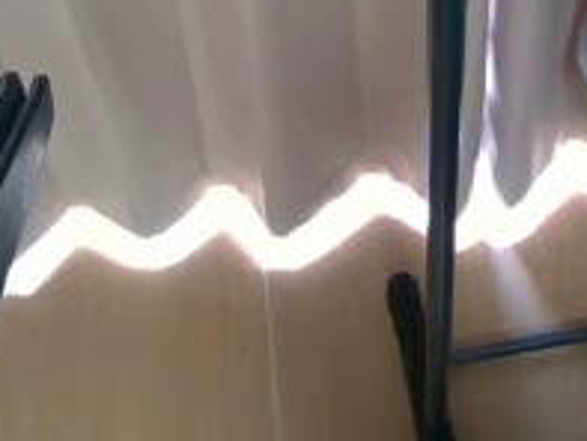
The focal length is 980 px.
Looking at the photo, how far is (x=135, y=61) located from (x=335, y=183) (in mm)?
328

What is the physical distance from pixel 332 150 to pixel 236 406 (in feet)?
1.040

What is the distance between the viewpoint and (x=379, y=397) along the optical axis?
44.15 inches

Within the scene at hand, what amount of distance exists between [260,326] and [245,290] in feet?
0.170

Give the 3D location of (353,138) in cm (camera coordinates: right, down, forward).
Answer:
(7.0, -10.0, 115.5)

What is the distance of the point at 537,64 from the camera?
38.91 inches

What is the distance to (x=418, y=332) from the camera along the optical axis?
1.128 metres

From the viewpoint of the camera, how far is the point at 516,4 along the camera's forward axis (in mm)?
914

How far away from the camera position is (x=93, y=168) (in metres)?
1.143

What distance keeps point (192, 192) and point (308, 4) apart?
0.357m

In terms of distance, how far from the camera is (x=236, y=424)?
1133 millimetres

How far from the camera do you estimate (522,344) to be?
3.602 feet

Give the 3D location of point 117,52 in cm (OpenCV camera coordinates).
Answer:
(-17.6, -17.0, 97.2)

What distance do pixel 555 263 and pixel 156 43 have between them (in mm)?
533

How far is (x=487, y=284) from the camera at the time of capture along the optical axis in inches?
45.56

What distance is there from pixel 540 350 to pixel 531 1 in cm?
40.5

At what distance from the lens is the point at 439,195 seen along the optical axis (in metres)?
0.676

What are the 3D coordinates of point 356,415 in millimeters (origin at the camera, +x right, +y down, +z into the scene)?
(70, 217, 1117)
